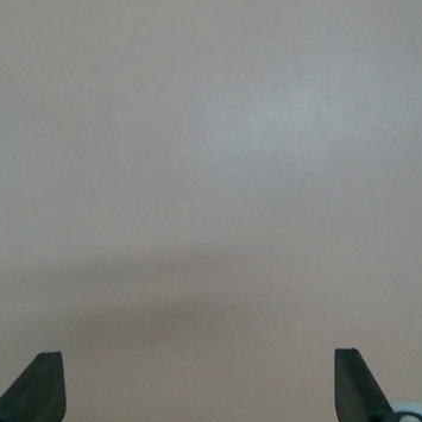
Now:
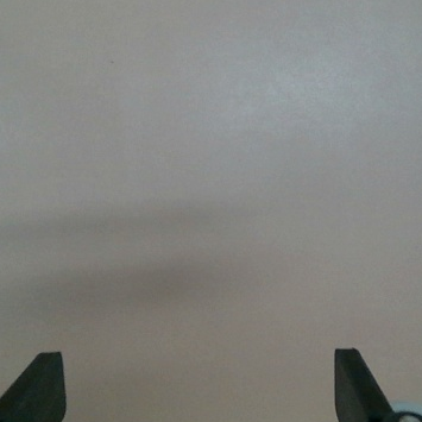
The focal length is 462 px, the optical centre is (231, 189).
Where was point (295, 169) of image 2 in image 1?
[276, 188]
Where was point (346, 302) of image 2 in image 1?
[330, 311]
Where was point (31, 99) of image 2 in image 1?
[35, 133]
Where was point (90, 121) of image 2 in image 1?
[89, 151]
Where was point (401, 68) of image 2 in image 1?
[368, 94]
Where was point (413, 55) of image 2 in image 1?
[378, 82]
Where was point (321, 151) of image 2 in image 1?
[300, 171]
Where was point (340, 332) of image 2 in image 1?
[326, 340]
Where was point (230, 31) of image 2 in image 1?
[212, 66]
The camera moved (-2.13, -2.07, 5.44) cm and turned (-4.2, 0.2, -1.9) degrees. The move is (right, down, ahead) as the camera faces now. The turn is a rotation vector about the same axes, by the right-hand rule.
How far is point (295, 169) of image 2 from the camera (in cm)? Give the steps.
In image 1: (276, 188)
Lens distortion: small
Without the rotation = (276, 188) rotated by (4.2, -0.2, 1.9) degrees = (275, 156)
Disparity in x = 275 - 295 = -20 px
Pixels from centre = 275 - 231 = 44 px
Depth = (focal length * move right - pixels from centre * move ahead) / disparity = (462 * (-2.13) - 44 * 5.44) / (-20) = (-984.06 - 239.36) / (-20) = -1223.42 / (-20) = 61.2 cm
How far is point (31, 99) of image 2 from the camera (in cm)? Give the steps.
In image 1: (35, 133)
Lens distortion: small
Without the rotation = (35, 133) rotated by (4.2, -0.2, 1.9) degrees = (33, 92)
Disparity in y = 92 - 99 = -7 px, too small to triangulate
Depth: about 60.3 cm
